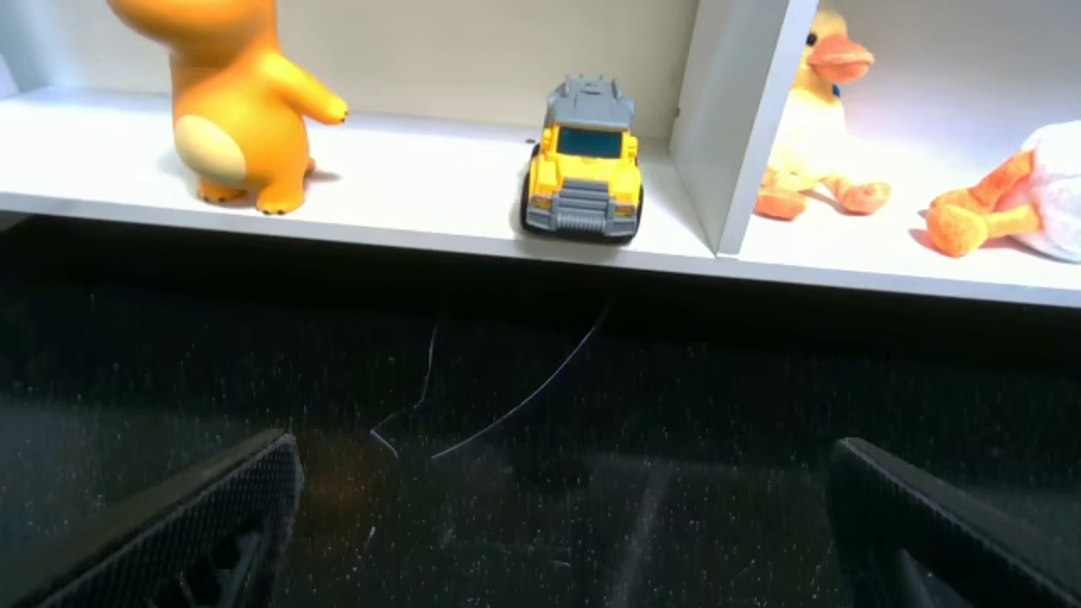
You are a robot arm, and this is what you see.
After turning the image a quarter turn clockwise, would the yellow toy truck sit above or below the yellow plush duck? above
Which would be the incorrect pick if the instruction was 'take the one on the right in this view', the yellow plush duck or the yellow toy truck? the yellow toy truck
